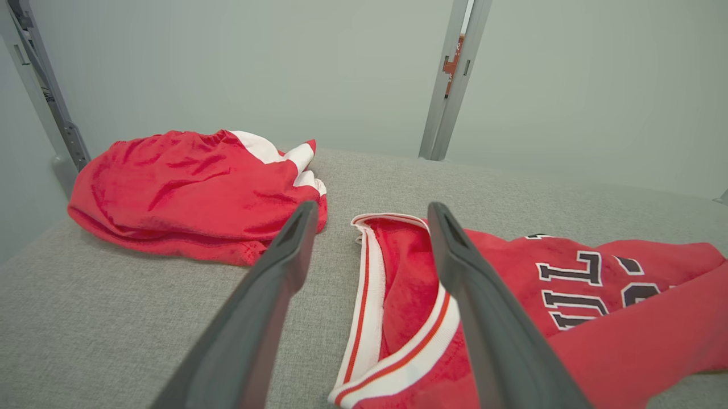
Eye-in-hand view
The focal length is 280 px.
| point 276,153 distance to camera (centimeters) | 37 |
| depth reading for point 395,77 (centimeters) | 66 |
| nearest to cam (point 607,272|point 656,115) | point 607,272 |
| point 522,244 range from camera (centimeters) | 21 |
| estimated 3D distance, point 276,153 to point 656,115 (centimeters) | 96 |
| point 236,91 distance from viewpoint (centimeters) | 68 |
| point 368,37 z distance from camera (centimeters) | 62 |
